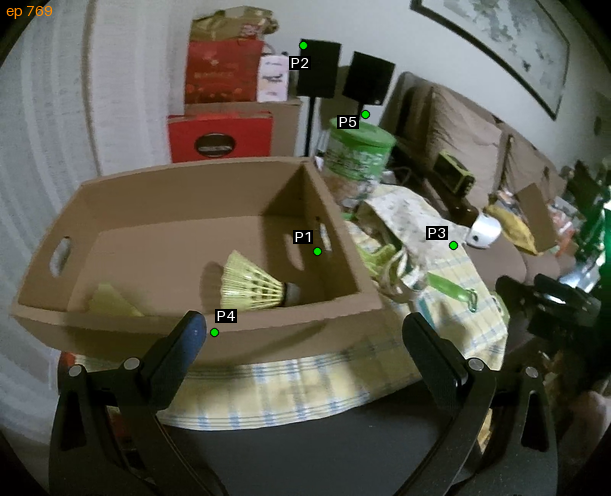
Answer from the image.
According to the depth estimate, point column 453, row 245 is 12.3 inches from the camera.
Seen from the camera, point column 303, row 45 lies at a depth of 22.3 inches.
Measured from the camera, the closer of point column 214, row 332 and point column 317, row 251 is point column 214, row 332.
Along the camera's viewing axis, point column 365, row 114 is 41.0 inches out.
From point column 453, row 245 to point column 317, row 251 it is 8.4 inches.
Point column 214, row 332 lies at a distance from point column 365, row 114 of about 48.0 inches.
